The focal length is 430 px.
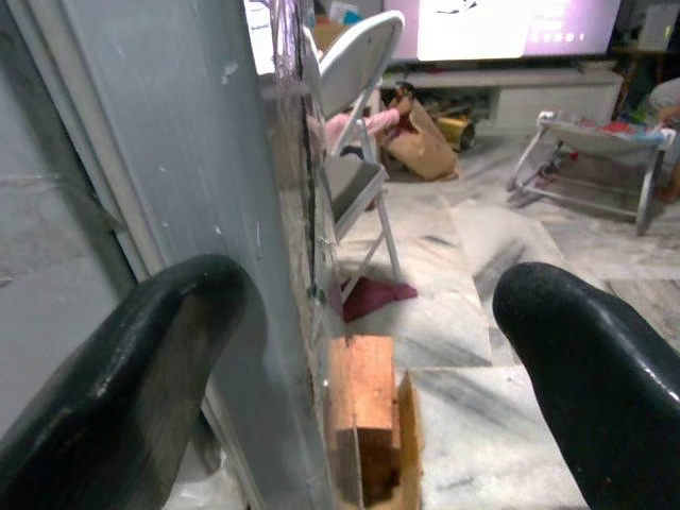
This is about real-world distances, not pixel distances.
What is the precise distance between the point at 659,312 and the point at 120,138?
4.536 ft

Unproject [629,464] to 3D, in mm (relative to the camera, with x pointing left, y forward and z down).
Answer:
(-42, 63, 31)

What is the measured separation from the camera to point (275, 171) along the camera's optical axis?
93mm

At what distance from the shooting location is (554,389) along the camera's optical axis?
0.265 ft

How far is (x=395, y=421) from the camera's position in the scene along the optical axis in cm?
76.3

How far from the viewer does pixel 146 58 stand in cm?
7.7

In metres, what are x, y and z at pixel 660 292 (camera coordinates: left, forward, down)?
(-0.892, 1.197, 0.105)

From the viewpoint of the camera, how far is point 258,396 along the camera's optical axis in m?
0.119

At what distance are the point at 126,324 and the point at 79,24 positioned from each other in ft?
0.170

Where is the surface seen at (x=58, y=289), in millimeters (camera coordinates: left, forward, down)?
(66, 100, 8)

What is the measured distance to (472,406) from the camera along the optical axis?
3.053 feet

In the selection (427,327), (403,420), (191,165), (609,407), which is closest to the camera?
(609,407)

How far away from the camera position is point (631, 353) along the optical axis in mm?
63

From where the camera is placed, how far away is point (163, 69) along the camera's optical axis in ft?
0.254

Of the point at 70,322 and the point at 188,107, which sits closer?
the point at 188,107

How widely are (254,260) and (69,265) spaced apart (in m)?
0.041

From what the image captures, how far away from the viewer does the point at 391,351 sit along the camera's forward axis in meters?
0.824

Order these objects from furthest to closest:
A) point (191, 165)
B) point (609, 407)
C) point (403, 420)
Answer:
point (403, 420) > point (191, 165) > point (609, 407)

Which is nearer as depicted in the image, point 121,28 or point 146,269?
point 121,28

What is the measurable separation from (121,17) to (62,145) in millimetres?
27

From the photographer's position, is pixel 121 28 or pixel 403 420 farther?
pixel 403 420

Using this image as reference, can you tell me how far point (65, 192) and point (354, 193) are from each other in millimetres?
846
